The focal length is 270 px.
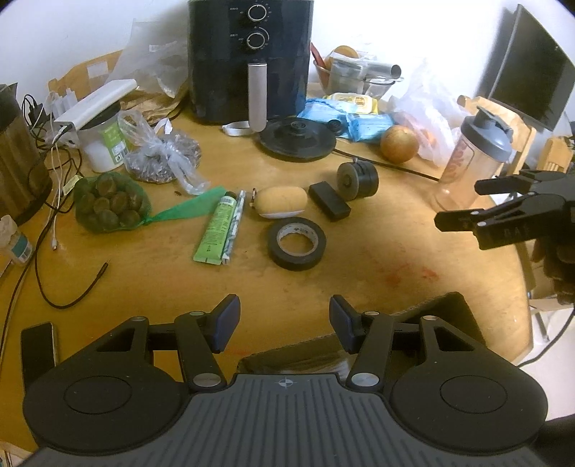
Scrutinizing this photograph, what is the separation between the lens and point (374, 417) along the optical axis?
0.048 metres

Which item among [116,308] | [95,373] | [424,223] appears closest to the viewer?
[95,373]

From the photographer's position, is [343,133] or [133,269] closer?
[133,269]

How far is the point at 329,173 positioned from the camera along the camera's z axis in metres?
0.356

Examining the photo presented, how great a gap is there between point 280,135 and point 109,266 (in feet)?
0.939

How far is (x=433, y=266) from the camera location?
286 millimetres

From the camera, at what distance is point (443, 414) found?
0.145 feet

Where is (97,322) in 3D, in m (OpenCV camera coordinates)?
(-0.186, 0.079, 0.211)

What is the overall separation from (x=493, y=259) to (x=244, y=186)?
0.360m

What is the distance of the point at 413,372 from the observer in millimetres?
60

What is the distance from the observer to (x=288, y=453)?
0.131 ft

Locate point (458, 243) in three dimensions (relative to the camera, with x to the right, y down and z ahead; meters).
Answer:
(0.233, 0.001, 0.310)

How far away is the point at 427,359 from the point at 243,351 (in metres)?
0.179

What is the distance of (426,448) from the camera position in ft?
0.119

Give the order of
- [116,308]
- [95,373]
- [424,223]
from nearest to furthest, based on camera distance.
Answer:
[95,373] < [116,308] < [424,223]

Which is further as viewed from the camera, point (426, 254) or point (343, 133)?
point (343, 133)

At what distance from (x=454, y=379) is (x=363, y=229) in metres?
0.262

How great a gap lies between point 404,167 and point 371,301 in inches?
9.29

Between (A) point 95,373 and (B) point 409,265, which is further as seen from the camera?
(B) point 409,265

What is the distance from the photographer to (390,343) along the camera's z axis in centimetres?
7.7

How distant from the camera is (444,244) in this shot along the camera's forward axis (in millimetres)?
307

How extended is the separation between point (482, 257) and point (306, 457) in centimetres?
37.7

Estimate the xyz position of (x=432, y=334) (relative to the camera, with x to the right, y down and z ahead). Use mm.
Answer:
(50, 31, 77)
